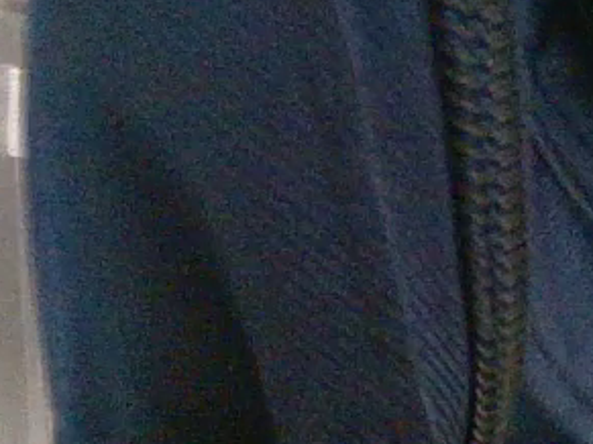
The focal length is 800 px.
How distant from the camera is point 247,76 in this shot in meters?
0.07

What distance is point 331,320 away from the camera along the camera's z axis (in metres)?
0.07

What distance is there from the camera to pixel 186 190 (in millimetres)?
81

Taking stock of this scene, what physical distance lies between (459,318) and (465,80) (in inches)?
0.91

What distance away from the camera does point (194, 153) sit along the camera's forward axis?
0.255 feet

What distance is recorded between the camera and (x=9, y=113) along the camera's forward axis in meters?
0.10

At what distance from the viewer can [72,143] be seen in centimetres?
8.7

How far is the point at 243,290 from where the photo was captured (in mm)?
79

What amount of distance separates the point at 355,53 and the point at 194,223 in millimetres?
24

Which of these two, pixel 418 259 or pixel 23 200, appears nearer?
pixel 418 259

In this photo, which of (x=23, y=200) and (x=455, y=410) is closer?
(x=455, y=410)

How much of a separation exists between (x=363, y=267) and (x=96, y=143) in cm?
3.2

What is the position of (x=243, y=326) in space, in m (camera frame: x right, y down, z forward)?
(-0.005, 0.011, 0.083)

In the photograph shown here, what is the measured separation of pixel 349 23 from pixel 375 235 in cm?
1.9

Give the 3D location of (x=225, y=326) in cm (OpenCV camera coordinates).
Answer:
(-0.7, 1.1, 8.7)

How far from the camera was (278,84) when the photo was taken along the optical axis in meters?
0.07

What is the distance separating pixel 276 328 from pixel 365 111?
22mm

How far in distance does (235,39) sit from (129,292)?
3.2 cm

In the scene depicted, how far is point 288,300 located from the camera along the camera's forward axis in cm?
7.6

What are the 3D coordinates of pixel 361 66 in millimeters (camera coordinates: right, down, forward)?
(6, -14, 72)
